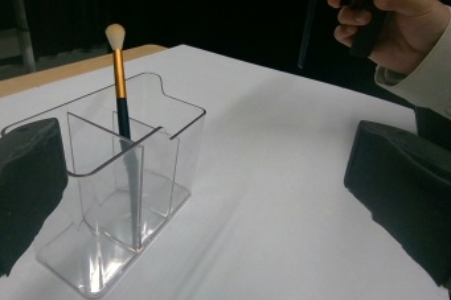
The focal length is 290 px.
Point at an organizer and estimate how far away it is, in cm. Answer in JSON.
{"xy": [127, 190], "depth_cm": 15.7}
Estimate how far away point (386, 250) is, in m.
0.236
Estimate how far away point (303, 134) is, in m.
0.396
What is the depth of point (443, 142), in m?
0.441
